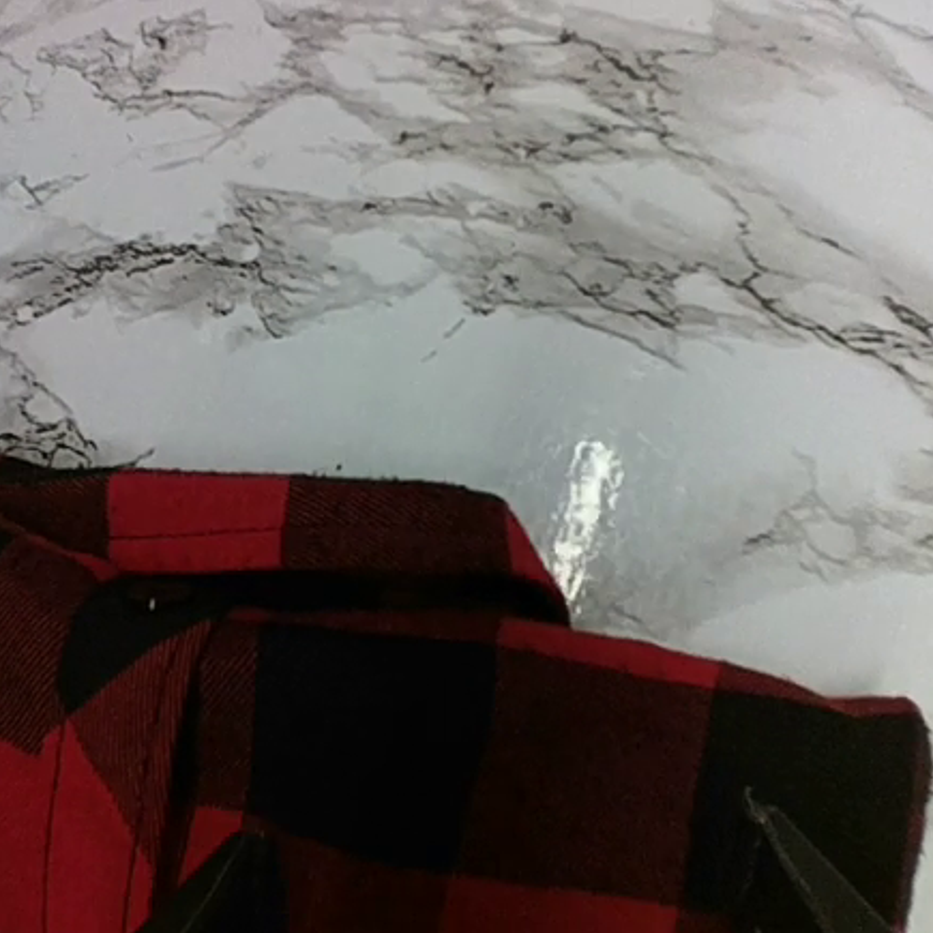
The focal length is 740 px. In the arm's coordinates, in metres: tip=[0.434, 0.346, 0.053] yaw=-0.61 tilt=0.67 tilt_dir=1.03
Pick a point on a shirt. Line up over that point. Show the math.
Shirt: pixel (89, 674)
Spot straight below the gripper: (491, 842)
Gap right in the image ≈ -0.067 m
Gap up in the image ≈ 0.025 m
Image right, in the arm's axes = (cos(yaw), sin(yaw)) = (cos(-0.61), sin(-0.61)) = (0.820, -0.573)
Image up, in the arm's axes = (-sin(yaw), cos(yaw)) = (0.573, 0.820)
Move = gap right · image right + gap up · image up = -0.067 · (0.820, -0.573) + 0.025 · (0.573, 0.820) = (-0.041, 0.059) m
New position = tip + move = (0.434, 0.346) + (-0.041, 0.059) = (0.393, 0.405) m
Distance to move = √((-0.041)² + 0.059²) = 0.072 m
Lined up to begin with (within 0.02 m)? 0.072 ≥ 0.02, so no
